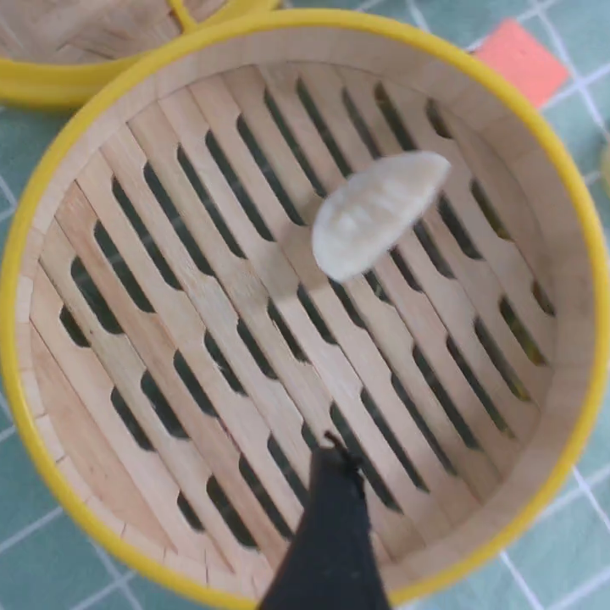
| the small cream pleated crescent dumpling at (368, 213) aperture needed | 3.1 cm |
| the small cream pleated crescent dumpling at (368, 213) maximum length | 6.5 cm |
